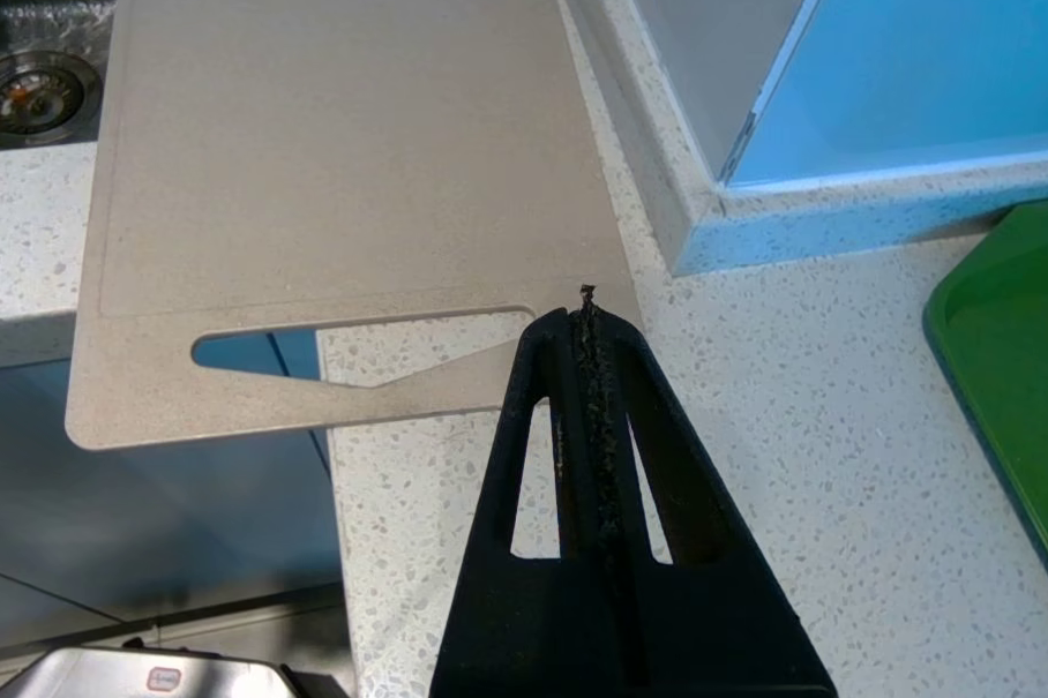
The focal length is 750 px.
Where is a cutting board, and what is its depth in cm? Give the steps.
Position in the image: (349, 173)
Edges: (92, 194), (607, 194)
Size in pixels = 607 - 92 = 515 px
Physical size ~ 23.4 cm
Depth = focal length * physical size / size in pixels = 750 * 23.4 / 515 = 34.1 cm
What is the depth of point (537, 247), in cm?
33.3
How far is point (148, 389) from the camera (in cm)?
29.4
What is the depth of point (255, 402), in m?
0.293
